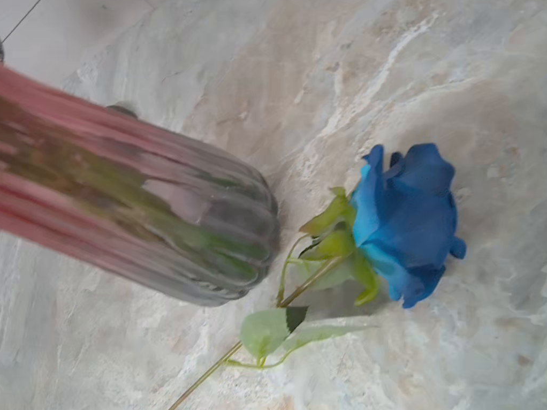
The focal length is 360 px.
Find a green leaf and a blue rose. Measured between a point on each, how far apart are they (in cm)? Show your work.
Green leaf: pixel (259, 337), depth ~ 20.9 cm
Blue rose: pixel (405, 224), depth ~ 15.8 cm
Gap across the image ~ 8.7 cm
Depth gap = 20.9 - 15.8 = 5.1 cm
Straight-line distance = sqrt(gap across the image**2 + depth gap**2) = sqrt(8.7**2 + 5.1**2) = 10.1 cm
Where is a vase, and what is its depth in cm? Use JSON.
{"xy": [9, 174], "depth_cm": 14.8}
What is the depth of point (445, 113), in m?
0.22
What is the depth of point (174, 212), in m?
0.20
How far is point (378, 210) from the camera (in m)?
0.16
